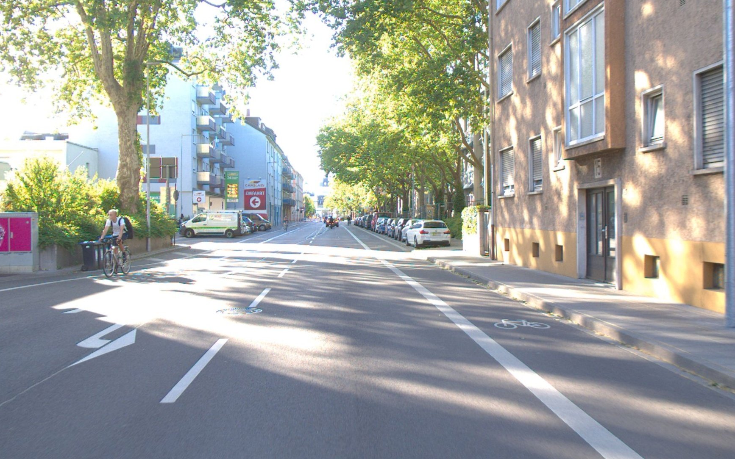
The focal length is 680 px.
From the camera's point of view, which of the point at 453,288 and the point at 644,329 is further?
the point at 453,288

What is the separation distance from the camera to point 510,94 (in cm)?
2096

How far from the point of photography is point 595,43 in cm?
1358

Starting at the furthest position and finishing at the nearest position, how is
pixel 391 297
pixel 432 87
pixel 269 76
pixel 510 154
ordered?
pixel 269 76, pixel 432 87, pixel 510 154, pixel 391 297

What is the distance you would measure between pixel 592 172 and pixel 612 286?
2.64 metres

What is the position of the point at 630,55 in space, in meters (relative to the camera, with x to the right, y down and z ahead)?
(4.89, -3.09, 12.63)

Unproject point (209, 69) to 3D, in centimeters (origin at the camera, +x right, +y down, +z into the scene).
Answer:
(-1019, -984, 4397)

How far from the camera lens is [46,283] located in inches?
667

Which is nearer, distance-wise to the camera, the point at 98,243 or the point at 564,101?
the point at 564,101

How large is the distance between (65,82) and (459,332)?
39.2m

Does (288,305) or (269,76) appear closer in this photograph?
(288,305)

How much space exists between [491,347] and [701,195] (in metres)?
4.69

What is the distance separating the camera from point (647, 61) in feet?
39.0

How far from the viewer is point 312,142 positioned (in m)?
70.8

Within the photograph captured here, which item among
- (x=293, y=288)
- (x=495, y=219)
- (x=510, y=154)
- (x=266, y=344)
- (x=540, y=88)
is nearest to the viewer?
(x=266, y=344)

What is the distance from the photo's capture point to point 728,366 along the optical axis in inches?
250

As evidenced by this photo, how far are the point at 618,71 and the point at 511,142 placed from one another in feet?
27.0

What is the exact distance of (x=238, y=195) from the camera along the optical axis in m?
77.7

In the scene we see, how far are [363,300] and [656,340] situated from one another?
562cm

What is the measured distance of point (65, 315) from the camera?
35.3 ft

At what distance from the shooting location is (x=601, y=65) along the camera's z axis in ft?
44.2

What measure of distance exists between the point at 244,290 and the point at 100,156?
6105 centimetres

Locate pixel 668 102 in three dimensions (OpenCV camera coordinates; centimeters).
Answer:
(498, -200, 1122)
